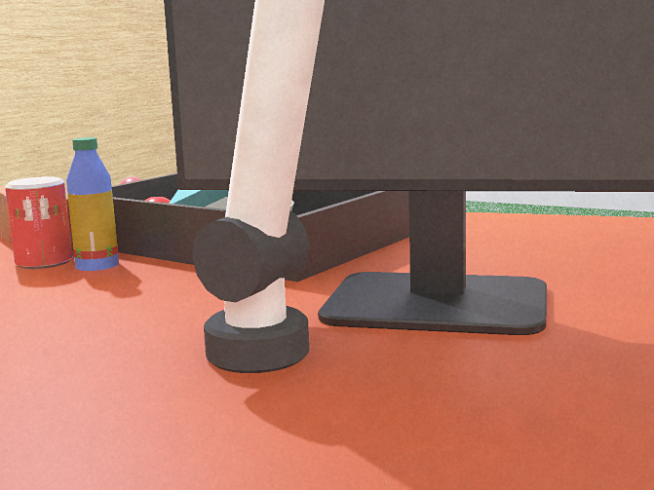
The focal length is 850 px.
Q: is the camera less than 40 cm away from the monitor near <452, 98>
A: no
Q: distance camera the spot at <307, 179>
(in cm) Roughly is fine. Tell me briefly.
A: Estimated at 88 cm.
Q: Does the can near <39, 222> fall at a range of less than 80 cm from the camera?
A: no
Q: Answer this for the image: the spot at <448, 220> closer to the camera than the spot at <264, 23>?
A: no
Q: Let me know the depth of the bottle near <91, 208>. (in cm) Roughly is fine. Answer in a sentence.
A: It's 106 cm away.
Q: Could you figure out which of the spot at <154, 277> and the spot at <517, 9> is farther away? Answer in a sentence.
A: The spot at <154, 277> is the more distant one.
